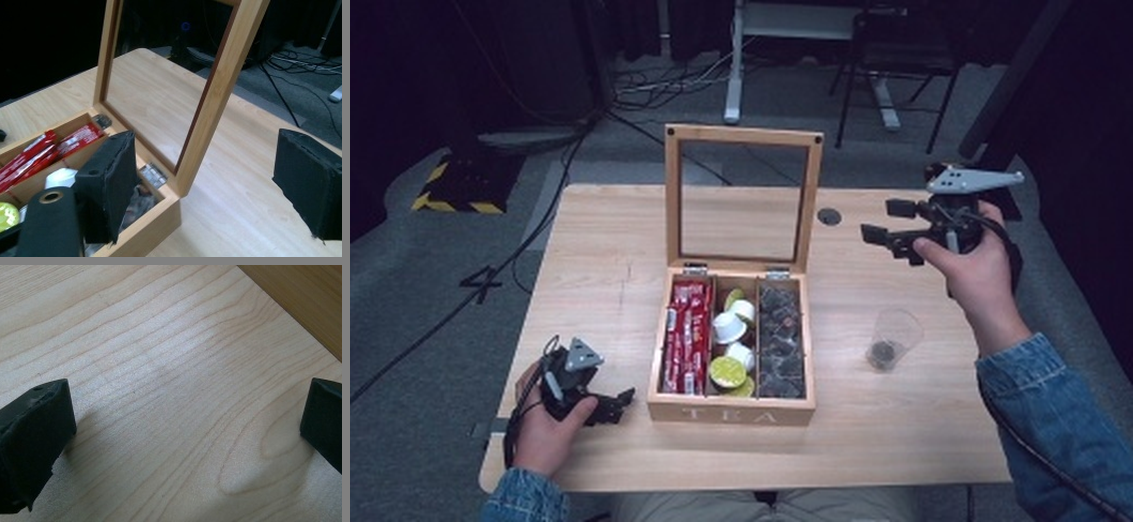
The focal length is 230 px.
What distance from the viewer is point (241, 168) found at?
37.9cm

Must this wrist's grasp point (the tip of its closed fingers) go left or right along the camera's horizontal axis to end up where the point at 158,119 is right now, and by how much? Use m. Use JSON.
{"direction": "left", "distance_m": 0.032}

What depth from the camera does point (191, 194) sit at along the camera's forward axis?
0.35m

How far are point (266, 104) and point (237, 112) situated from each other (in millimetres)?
1089

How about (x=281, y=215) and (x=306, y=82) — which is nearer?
(x=281, y=215)

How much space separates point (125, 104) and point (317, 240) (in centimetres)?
32.2

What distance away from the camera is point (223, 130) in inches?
17.38

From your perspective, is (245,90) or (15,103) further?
(245,90)

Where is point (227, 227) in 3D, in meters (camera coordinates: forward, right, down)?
(0.314, 0.077, 0.136)

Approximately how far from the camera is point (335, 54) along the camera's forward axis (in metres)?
1.75

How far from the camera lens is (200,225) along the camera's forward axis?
31.9cm

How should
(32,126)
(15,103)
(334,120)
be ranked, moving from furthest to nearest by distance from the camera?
(334,120) → (15,103) → (32,126)

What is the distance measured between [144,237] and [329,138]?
4.313 feet

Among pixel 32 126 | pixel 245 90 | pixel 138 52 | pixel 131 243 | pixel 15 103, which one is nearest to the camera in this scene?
pixel 131 243

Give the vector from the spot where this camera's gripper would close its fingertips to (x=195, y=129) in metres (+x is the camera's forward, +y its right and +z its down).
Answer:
(0.128, 0.010, -0.006)

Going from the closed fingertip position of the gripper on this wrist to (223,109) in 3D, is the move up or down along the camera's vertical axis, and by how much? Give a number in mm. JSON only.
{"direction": "up", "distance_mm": 25}

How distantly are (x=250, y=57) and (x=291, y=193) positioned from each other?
173.7 centimetres

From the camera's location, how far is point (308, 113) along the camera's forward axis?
4.473 ft

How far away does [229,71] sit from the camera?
202mm

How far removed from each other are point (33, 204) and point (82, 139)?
0.32 meters

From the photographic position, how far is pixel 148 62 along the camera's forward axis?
321 millimetres

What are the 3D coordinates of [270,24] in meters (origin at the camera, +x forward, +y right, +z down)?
(1.490, 0.656, -0.691)

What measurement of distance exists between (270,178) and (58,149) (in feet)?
1.08

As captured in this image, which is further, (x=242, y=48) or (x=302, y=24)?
(x=302, y=24)

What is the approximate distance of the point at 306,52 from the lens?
1863 mm

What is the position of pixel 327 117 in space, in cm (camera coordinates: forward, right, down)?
(132.8, 94.1, -6.8)

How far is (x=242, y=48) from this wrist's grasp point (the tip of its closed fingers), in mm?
116
